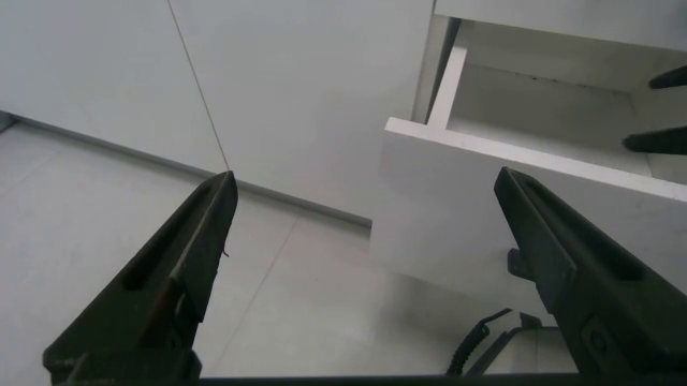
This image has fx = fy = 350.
Which is closest to the camera between pixel (99, 39) and pixel (104, 175)?
Closer: pixel (99, 39)

Which is closest to the camera between pixel (296, 202) and pixel (57, 133)?
Closer: pixel (296, 202)

Which is closest to the camera between pixel (561, 276) and pixel (72, 56)?
Closer: pixel (561, 276)

What distance is pixel (89, 62) from the camera at? No need to be exact.
Somewhere near 647 millimetres.

What's the spatial distance between pixel (57, 133) and pixel (72, 56)? No need to be exact.
Somewhere around 462 millimetres.

